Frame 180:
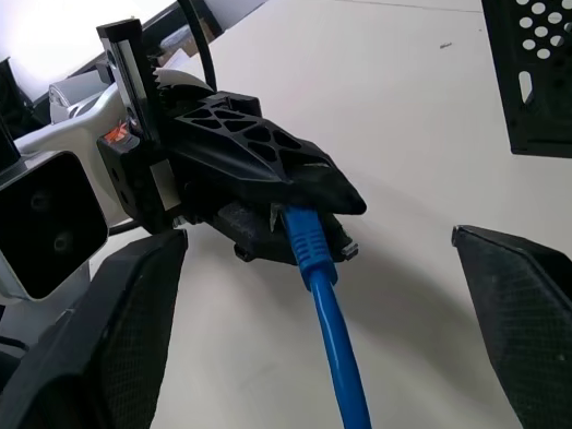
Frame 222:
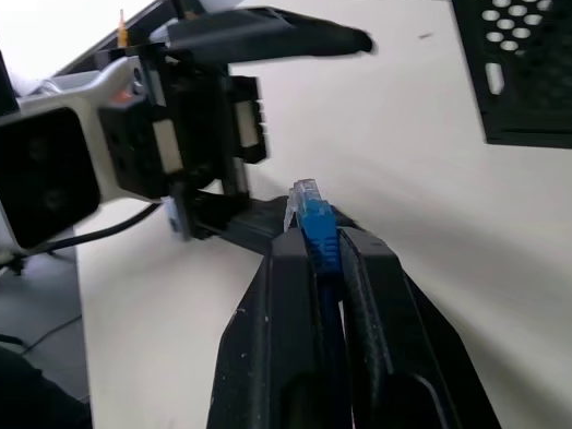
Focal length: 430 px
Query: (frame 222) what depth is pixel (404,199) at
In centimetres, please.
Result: Pixel (404,199) sits about 24.2 cm away.
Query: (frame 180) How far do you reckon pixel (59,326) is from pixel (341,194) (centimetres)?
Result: My estimate is 7.9 cm.
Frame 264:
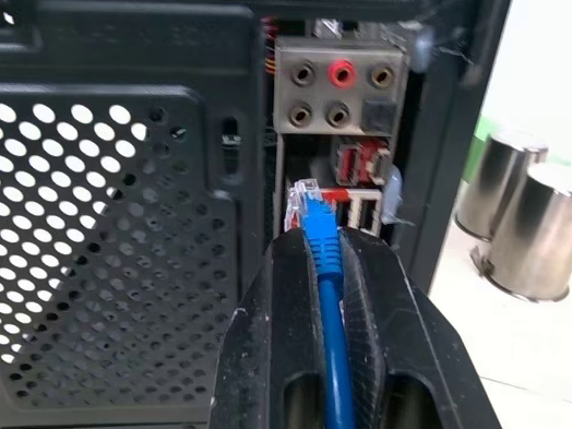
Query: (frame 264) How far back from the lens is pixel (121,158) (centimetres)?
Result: Around 13.1 cm.
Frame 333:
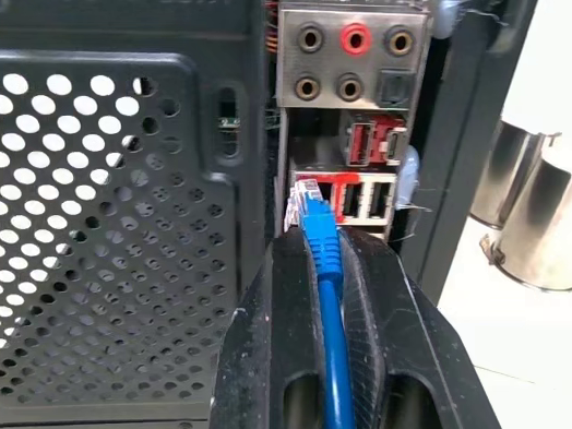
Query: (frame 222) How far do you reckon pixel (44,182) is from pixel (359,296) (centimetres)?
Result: It comes to 11.5 cm.
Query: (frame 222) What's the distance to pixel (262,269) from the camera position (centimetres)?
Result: It's 7.9 cm away.
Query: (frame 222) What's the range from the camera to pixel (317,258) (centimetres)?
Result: That's 9.1 cm.
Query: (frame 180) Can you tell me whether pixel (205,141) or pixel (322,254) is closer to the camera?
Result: Pixel (322,254).
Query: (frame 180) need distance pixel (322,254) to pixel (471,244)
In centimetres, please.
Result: approx 3.6 cm
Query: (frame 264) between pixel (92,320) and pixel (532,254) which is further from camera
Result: My answer is pixel (532,254).
